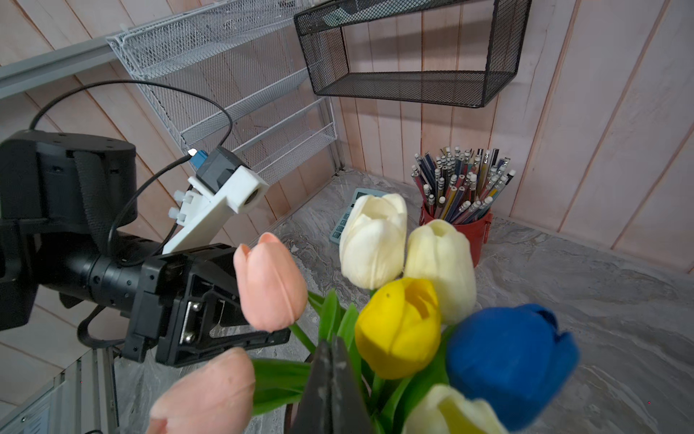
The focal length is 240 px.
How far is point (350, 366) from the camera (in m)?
0.074
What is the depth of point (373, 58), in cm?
54.1
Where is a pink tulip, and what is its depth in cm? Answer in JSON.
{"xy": [273, 293], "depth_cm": 11.9}
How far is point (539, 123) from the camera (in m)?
0.392
